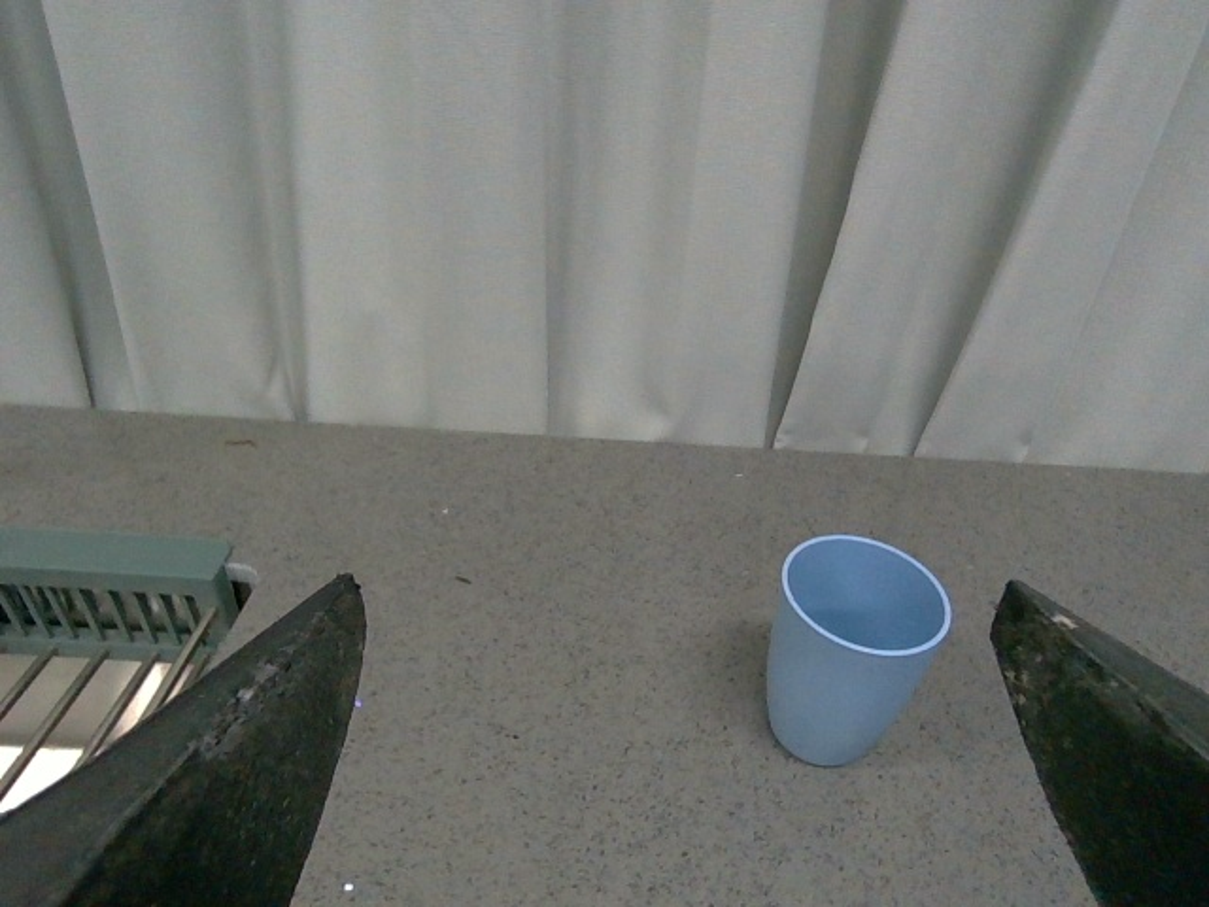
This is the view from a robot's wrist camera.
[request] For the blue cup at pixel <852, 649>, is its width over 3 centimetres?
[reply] Yes.
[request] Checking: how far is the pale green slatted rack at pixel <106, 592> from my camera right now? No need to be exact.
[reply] It's 47 centimetres away.
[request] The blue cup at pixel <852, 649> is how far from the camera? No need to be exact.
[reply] Somewhere near 33 centimetres.
